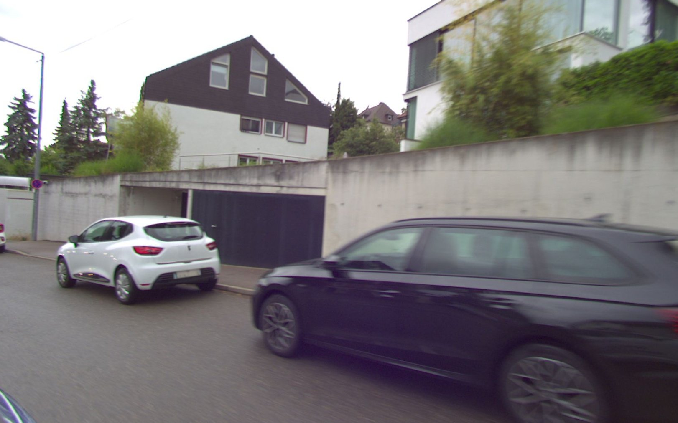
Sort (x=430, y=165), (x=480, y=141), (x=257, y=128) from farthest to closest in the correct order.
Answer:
(x=257, y=128), (x=480, y=141), (x=430, y=165)

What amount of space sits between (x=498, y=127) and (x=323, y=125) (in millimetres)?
21754

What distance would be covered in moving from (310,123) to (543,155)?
24.1 meters

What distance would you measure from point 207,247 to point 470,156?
5069 millimetres

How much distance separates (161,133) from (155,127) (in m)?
0.36

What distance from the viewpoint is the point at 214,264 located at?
7.71 m

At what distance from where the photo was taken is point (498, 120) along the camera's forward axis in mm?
9348

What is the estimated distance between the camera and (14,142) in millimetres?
46550

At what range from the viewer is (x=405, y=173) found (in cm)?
843

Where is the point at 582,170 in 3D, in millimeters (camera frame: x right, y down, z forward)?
(3748, -616, 6355)

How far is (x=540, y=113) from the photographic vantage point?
887cm

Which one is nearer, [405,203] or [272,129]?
[405,203]

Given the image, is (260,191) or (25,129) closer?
(260,191)

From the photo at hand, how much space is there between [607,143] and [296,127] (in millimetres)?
24669

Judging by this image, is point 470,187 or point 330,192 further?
point 330,192

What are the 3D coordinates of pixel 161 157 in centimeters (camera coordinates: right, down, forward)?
(-827, -247, 1960)

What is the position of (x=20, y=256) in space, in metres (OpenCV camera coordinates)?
(-11.13, 1.52, 14.76)

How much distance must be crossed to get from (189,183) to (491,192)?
9.68m

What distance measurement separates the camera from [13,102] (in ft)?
154

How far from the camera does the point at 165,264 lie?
23.0 ft

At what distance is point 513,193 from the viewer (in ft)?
23.1

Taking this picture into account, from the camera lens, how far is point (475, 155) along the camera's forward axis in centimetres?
746

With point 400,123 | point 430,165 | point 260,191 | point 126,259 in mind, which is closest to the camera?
point 126,259
